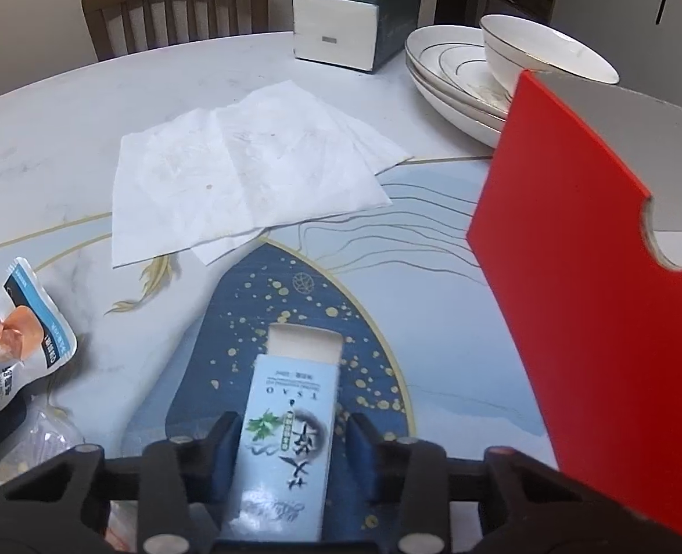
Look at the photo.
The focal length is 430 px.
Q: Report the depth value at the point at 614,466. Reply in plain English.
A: From the viewpoint of this photo, the point at 614,466 is 0.129 metres away.
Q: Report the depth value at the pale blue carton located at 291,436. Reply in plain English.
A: From the viewpoint of this photo, the pale blue carton located at 291,436 is 0.125 metres away.
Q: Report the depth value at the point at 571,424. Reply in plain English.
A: From the viewpoint of this photo, the point at 571,424 is 0.160 metres away.
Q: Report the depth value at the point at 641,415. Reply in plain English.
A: From the viewpoint of this photo, the point at 641,415 is 0.119 metres away.
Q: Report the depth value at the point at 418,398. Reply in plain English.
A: From the viewpoint of this photo, the point at 418,398 is 0.184 metres away.
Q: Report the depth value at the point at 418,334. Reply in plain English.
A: From the viewpoint of this photo, the point at 418,334 is 0.206 metres away.
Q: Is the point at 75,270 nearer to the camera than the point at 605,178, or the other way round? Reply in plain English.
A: In this photo, of the point at 605,178 and the point at 75,270, the one closer to the camera is the point at 605,178.
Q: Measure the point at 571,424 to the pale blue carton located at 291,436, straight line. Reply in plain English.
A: The actual distance between the point at 571,424 and the pale blue carton located at 291,436 is close to 0.121 metres.
